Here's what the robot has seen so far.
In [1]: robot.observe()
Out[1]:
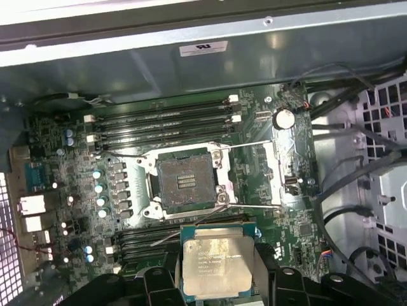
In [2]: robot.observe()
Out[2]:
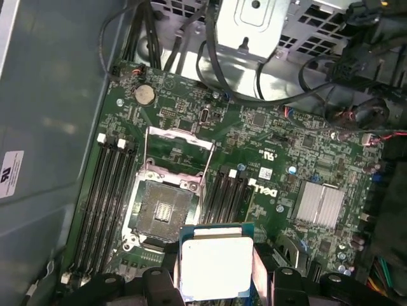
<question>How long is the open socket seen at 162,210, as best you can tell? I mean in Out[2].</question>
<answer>13.3 cm</answer>
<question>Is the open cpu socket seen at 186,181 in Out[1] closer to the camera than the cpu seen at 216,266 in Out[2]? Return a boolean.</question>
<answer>false</answer>
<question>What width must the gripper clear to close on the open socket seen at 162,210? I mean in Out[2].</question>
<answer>7.5 cm</answer>
